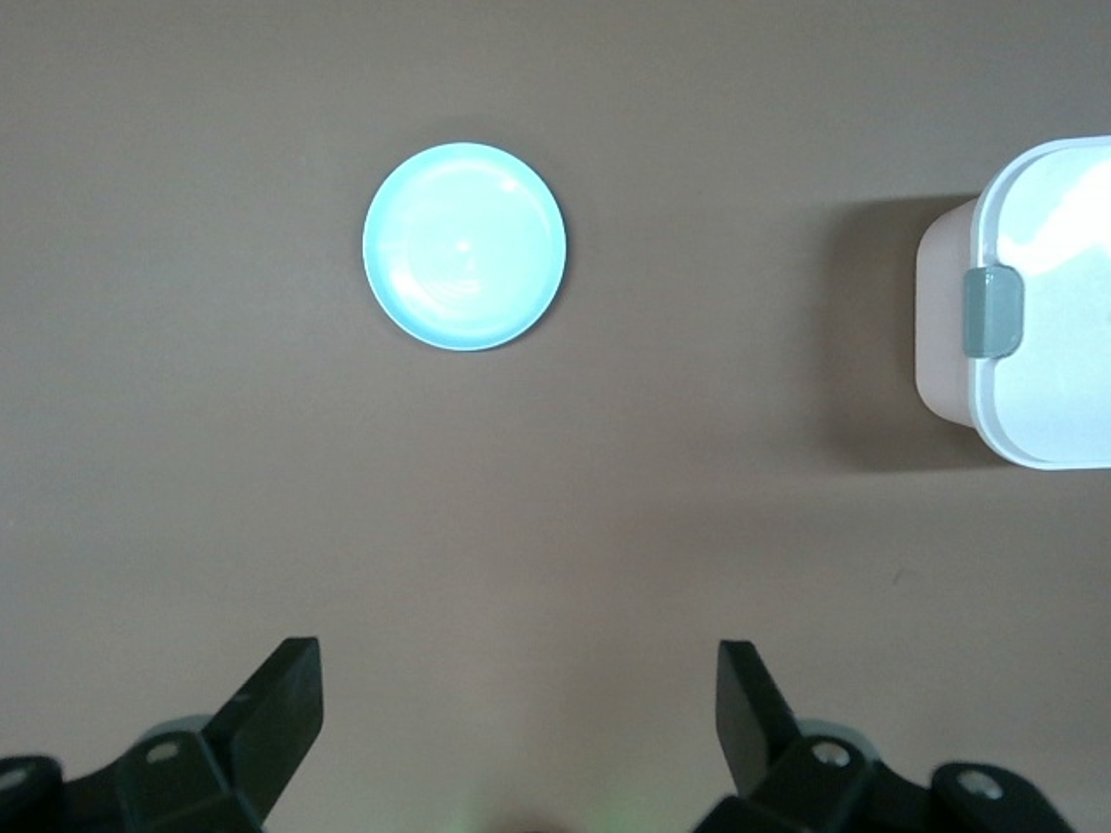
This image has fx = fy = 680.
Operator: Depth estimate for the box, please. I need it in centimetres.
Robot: 48
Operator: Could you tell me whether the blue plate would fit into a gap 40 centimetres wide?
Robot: Yes
